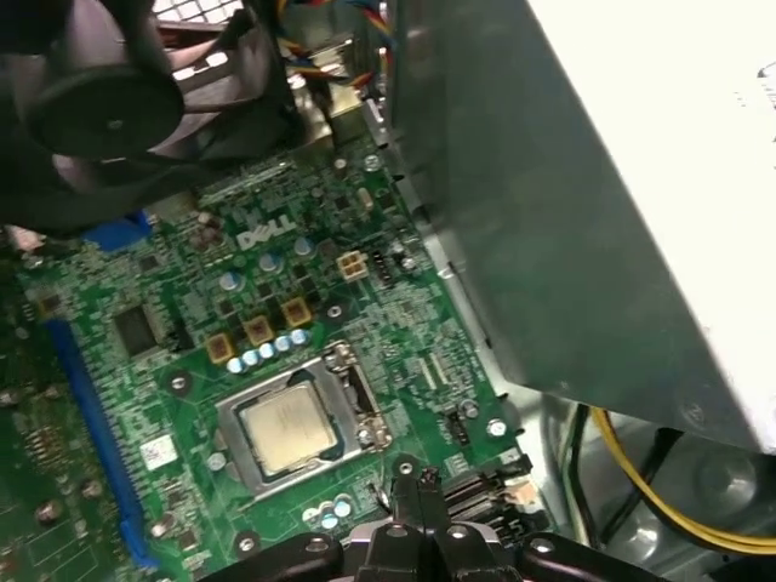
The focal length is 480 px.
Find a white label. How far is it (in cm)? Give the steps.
Pixel: (158, 451)
Opposite edges: (143, 459), (174, 446)
Size in the image = √((174 - 143)² + (459 - 446)²) = 34 px
Actual size ≈ 1.5 cm
Distance from the camera = focal length · actual size / size in the image = 480 · 1.5 / 34 = 21.2 cm
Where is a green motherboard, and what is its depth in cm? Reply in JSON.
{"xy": [275, 352], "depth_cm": 21.0}
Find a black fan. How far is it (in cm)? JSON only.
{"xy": [103, 136], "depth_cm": 12.4}
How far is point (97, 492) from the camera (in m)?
0.18
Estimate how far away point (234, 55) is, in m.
0.15
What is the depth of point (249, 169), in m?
0.22
